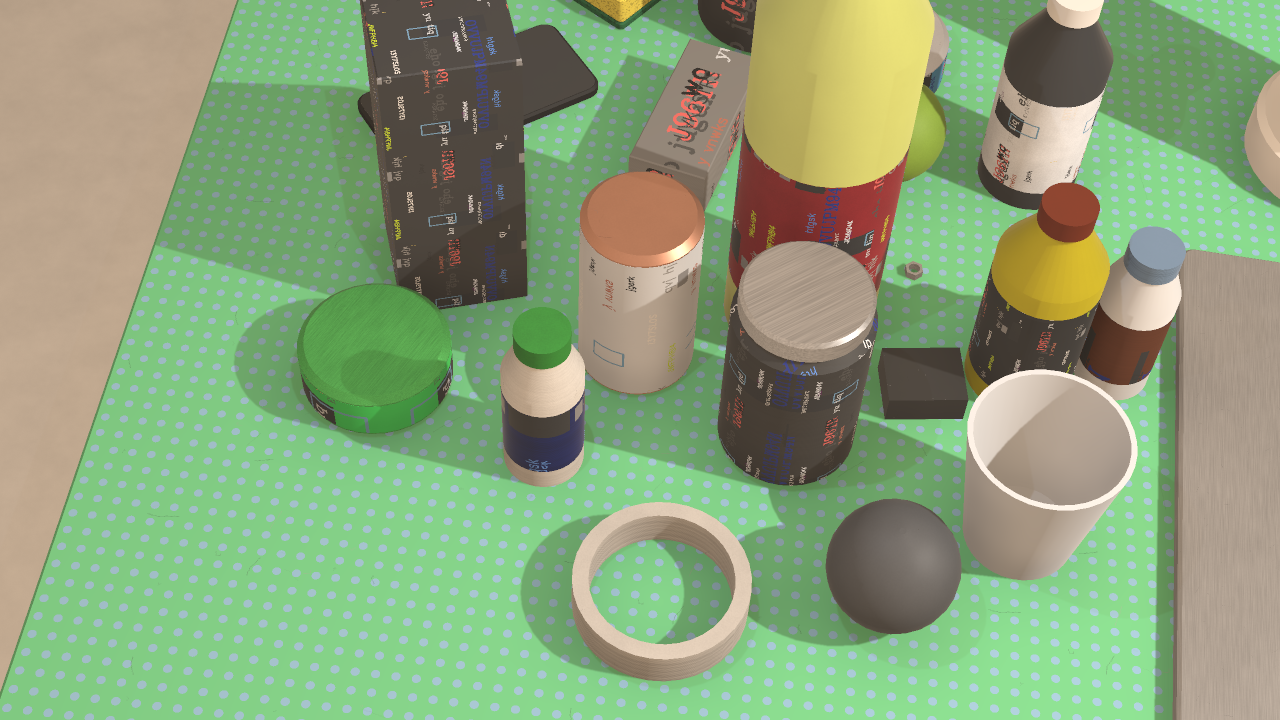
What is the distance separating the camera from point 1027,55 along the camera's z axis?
110.2cm

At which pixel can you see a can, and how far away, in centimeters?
[375, 358], 105.7 centimeters

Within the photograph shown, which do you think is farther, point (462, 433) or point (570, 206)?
point (570, 206)

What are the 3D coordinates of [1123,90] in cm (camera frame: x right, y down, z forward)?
(31.3, -17.4, 124.6)

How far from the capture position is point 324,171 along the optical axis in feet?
3.881

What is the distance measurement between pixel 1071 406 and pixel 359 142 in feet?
1.546

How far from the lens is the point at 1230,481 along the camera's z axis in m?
1.055

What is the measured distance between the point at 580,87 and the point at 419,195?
0.217 meters

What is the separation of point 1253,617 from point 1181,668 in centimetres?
5.2

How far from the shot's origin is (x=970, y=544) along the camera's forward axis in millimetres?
1031

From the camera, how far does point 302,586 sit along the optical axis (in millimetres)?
1011

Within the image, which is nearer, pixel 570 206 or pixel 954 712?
pixel 954 712

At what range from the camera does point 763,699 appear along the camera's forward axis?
0.981 metres

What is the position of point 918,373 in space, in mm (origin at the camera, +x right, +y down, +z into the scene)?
(157, 8, 1083)

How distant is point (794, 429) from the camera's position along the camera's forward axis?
1.007 metres

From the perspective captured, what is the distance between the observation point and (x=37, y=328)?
2.167 meters

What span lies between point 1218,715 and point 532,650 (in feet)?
1.144
